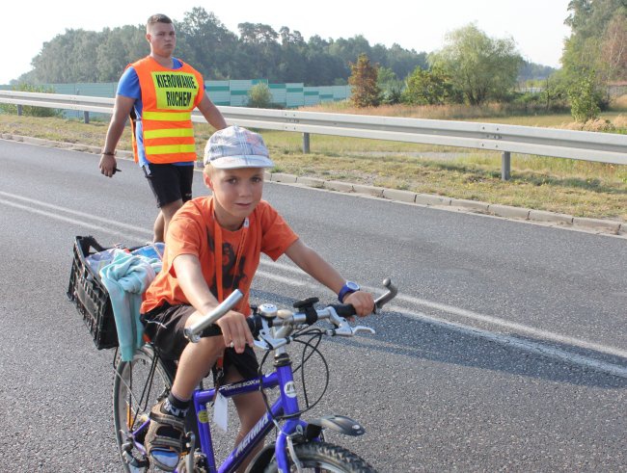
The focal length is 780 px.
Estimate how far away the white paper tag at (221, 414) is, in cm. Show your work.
Opposite edges: (219, 391), (219, 428)
Real span ≈ 13.0 cm
Span in pixels = 428 - 391 = 37 px
Distance from the camera = focal length × real span / span in pixels = 780 × 13.0 / 37 = 274.1 cm
